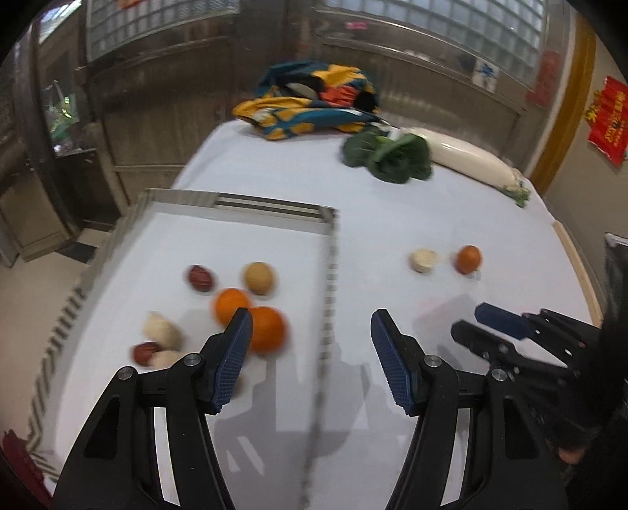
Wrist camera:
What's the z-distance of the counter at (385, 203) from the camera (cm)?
roughly 30.7 cm

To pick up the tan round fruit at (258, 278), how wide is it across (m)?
roughly 0.028 m

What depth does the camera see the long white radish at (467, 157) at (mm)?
roughly 381 mm

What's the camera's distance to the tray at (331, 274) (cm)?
roughly 21.0 cm

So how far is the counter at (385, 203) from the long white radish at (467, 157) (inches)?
roughly 10.2 in

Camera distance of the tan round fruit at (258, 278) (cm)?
roughly 18.5 cm

